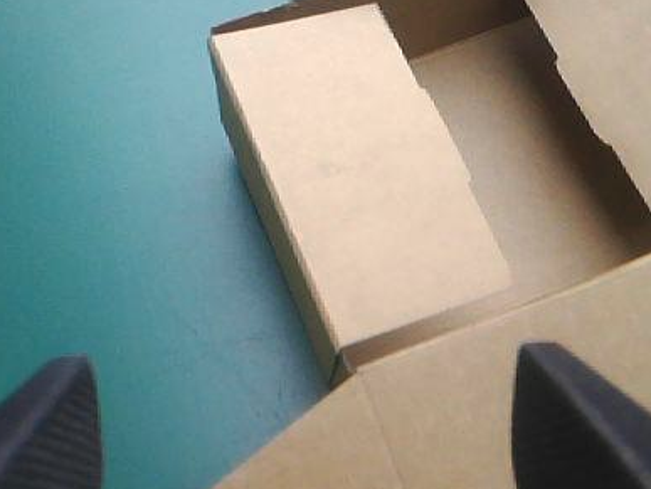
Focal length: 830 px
Is pixel (182, 320) nearer to the camera than pixel (609, 457), or the other way round?
pixel (609, 457)
What distance separates pixel (609, 457) from pixel (182, 320)? In millimetres, please. Leave out the unit.
425
Need to know if pixel (63, 86) is further from the camera than pixel (428, 172). Answer yes or no.
Yes
I want to know how far pixel (91, 187) is from pixel (63, 86). In millimetres, please. Leave out the unit.
86
Quick one: depth of pixel (91, 187)? In millimetres, please. Leave out the unit.
536
How much distance separates the camera from pixel (633, 125)? In millimetres, please. Leave out the unit.
440
